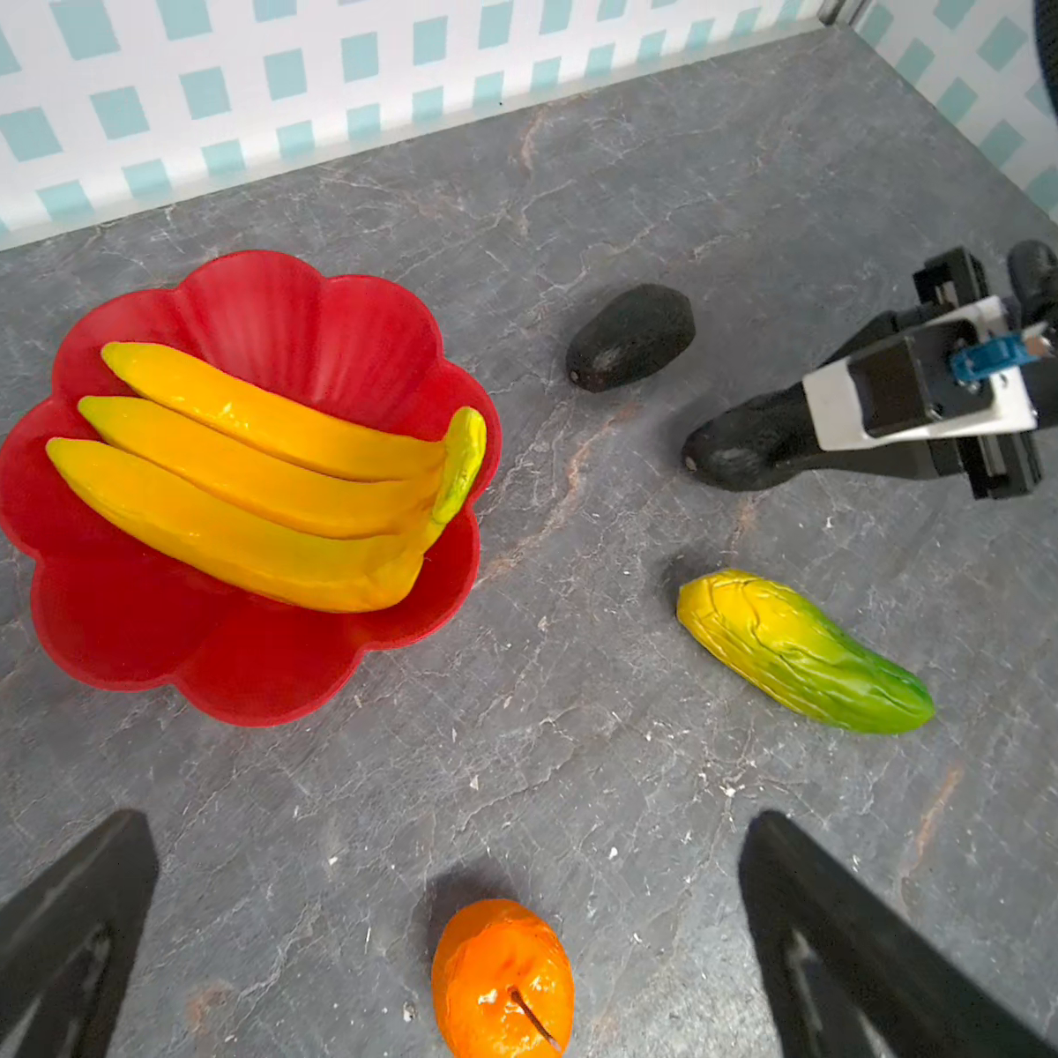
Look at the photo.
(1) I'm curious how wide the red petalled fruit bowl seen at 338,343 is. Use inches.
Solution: 9.6 inches
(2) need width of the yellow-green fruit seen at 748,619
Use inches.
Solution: 1.8 inches
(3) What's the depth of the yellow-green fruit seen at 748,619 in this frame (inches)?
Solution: 12.0 inches
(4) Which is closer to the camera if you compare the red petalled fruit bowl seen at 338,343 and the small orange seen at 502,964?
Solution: the small orange
